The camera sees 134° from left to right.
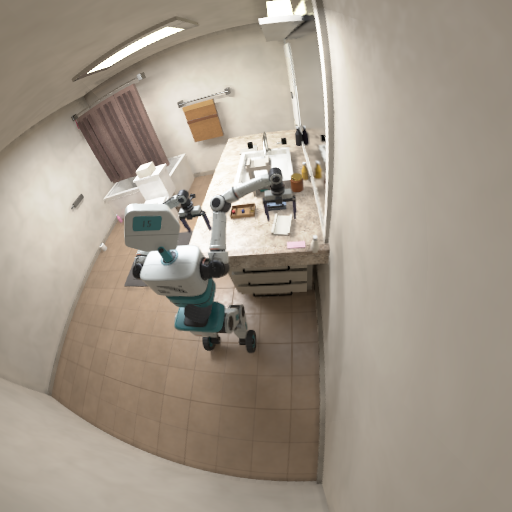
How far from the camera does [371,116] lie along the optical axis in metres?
0.37

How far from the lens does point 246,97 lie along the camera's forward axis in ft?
8.94

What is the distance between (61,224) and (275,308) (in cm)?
334.2

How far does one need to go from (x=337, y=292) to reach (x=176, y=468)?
6.265ft

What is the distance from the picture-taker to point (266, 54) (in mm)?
2145

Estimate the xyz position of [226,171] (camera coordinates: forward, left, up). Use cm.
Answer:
(206.6, 29.5, 84.6)

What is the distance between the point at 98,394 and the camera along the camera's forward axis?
5.576 feet

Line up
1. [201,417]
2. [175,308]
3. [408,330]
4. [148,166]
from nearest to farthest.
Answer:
[408,330]
[201,417]
[175,308]
[148,166]

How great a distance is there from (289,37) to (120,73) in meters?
2.89

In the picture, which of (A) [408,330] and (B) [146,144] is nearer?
(A) [408,330]

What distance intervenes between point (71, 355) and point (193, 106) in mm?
4021

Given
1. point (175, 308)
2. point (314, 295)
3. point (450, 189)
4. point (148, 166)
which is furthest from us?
point (148, 166)

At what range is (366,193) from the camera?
515 mm

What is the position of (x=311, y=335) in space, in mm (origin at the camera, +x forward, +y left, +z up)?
(1833, -498, -714)

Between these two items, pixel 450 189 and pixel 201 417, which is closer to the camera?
pixel 450 189

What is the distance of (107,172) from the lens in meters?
3.15

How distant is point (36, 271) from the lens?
1.92 m

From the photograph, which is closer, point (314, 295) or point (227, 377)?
point (227, 377)

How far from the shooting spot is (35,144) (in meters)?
1.69

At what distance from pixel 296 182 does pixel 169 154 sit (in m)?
3.07

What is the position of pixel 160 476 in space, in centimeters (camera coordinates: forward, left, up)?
(88.5, 68.9, -159.0)

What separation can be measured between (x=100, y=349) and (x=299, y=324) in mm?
2397

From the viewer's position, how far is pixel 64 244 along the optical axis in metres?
2.46
